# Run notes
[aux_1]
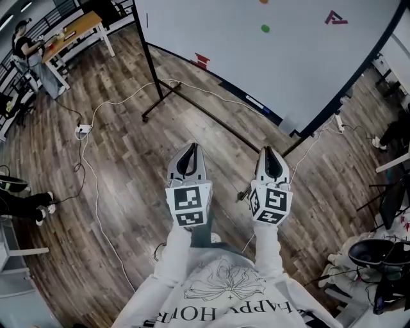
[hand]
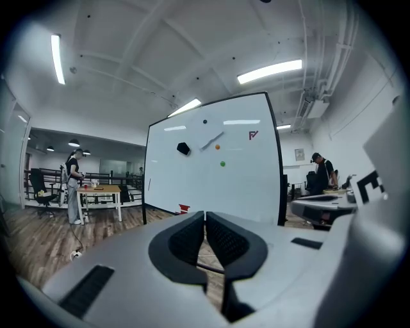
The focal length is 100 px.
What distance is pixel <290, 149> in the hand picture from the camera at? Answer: approximately 11.3 feet
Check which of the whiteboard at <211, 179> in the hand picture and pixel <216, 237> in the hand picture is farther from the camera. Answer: the whiteboard at <211, 179> in the hand picture
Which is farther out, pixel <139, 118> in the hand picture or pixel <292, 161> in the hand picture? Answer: pixel <292, 161> in the hand picture
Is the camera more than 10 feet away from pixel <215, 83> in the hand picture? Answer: no
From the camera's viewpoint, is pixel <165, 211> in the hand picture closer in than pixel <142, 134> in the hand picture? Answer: yes
